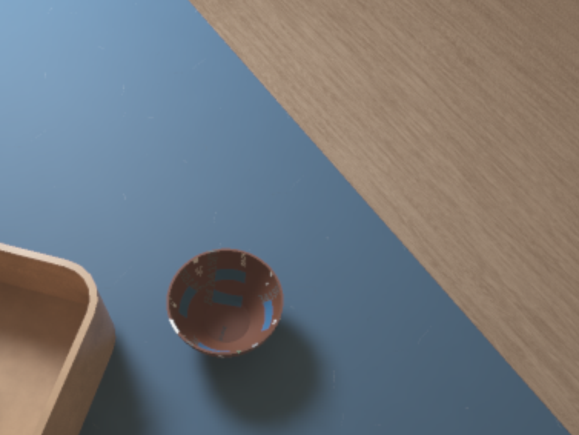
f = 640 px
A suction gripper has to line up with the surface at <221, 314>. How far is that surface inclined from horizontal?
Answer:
0°
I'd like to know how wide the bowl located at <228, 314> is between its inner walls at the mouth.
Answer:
0.144 meters
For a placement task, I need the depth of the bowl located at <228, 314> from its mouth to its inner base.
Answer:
0.069 meters
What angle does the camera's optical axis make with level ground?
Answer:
57°
